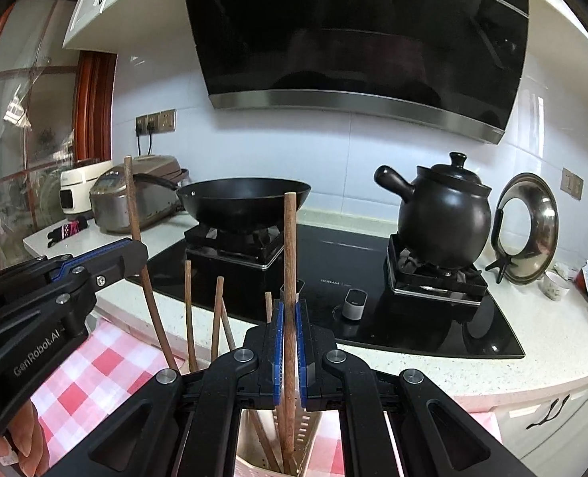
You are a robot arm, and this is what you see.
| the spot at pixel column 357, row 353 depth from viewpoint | 306 mm. |
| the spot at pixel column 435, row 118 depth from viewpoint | 538 mm. |
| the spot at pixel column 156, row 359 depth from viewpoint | 359 mm. |
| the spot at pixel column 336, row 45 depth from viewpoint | 462 mm. |
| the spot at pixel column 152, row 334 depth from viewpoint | 332 mm. |
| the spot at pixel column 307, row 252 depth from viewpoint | 583 mm. |
